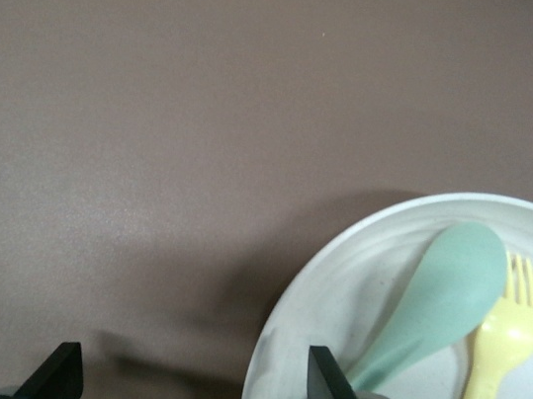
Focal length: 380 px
Operator: How far away is the spoon at (434, 296) from the hand's fingertips?
a: 11 centimetres
b: 15 centimetres
Robot: a
Operator: how far is the fork at (498, 346) in front of gripper along the direction its pointing
Answer in cm. A rough figure will do.
Robot: 1 centimetre
Operator: Should the end effector go left or right so it's aligned with the fork at (498, 346)?
a: right
b: left
Robot: a
